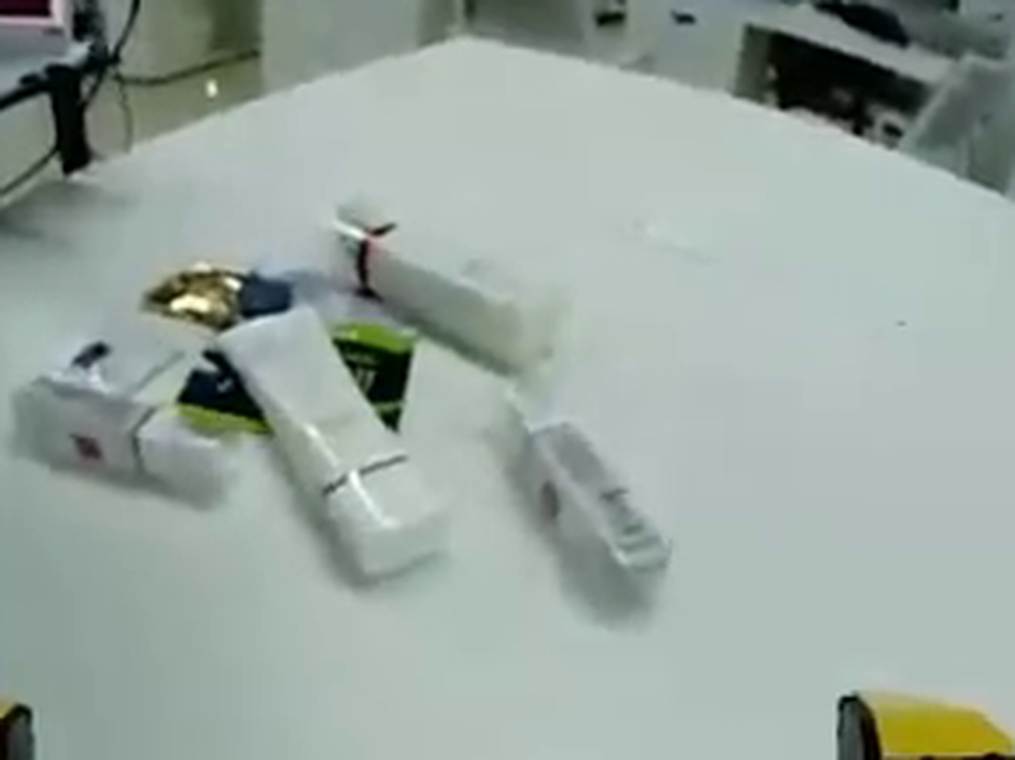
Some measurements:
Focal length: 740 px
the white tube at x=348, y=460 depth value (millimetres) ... 309
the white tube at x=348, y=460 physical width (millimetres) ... 45
